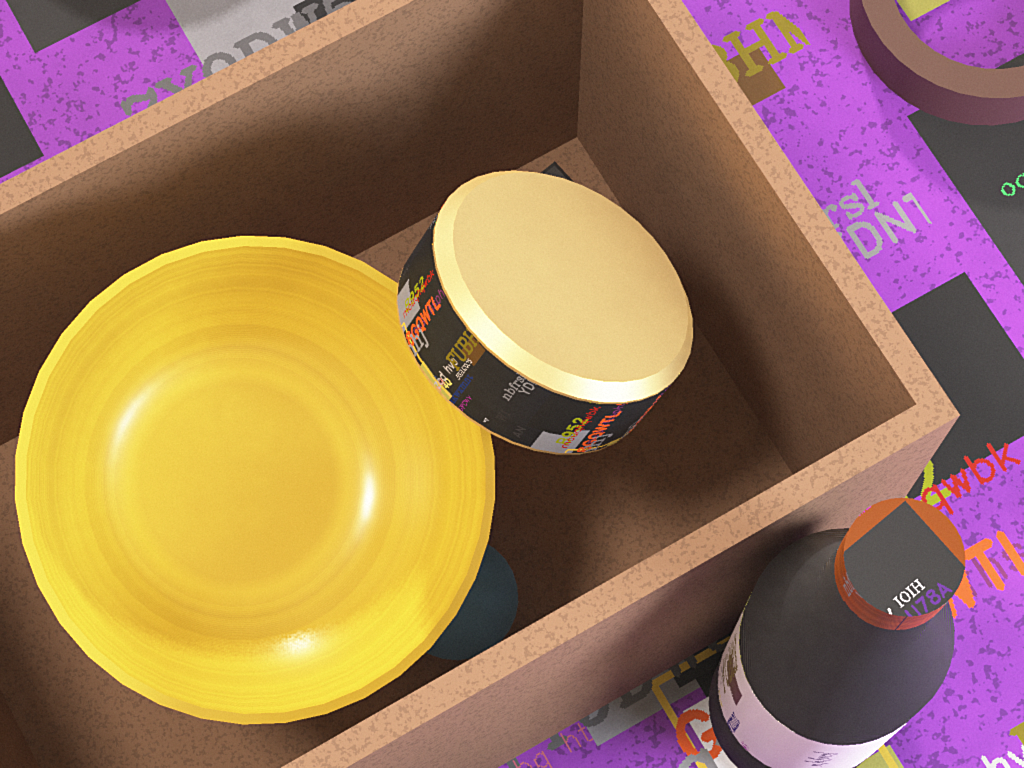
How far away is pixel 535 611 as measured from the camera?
2.454 feet

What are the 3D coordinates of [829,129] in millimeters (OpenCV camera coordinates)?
(121, -97, 807)

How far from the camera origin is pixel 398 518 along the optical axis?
65.0cm

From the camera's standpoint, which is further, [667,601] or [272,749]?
[272,749]

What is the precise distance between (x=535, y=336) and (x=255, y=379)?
103 millimetres

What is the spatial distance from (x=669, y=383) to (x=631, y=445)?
157mm

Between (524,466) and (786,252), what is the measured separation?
0.166m

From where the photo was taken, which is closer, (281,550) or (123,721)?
(281,550)

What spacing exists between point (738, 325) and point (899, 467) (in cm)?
12.2

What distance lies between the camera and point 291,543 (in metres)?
0.647

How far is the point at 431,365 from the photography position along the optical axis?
1.980 feet

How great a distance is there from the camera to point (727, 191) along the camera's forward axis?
65.9 centimetres

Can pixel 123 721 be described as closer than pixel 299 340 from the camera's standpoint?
No

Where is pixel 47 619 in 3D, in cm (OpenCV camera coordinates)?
(-16.5, 8.4, 74.9)

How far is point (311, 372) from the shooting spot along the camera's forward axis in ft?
2.137

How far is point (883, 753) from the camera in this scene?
735 millimetres

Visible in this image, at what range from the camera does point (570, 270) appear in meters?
0.615
